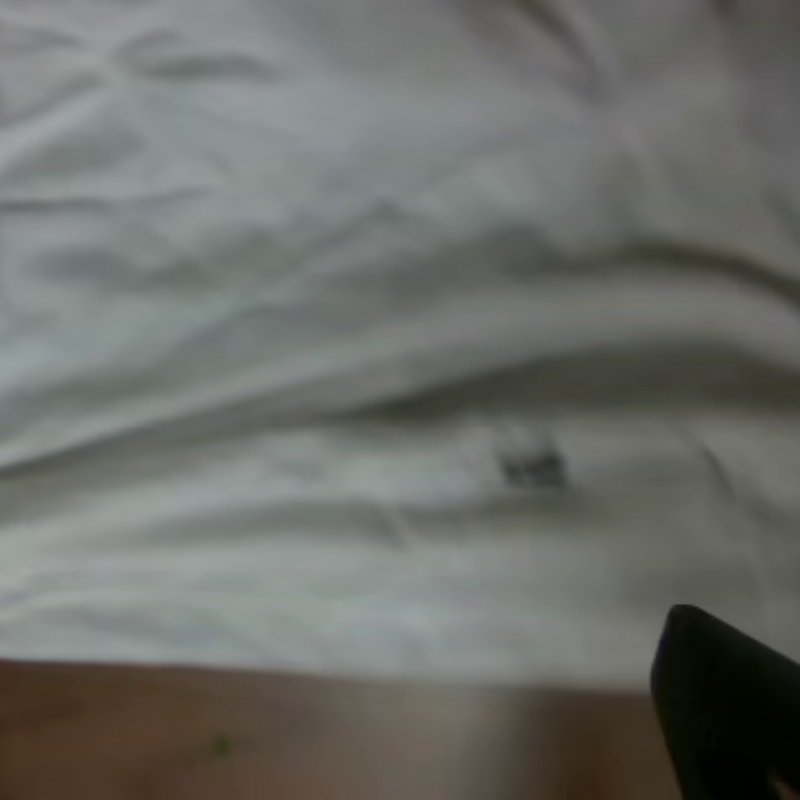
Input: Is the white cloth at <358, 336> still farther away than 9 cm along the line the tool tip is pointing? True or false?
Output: True.
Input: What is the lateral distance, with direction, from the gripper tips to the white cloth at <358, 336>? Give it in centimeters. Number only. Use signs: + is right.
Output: 1.5
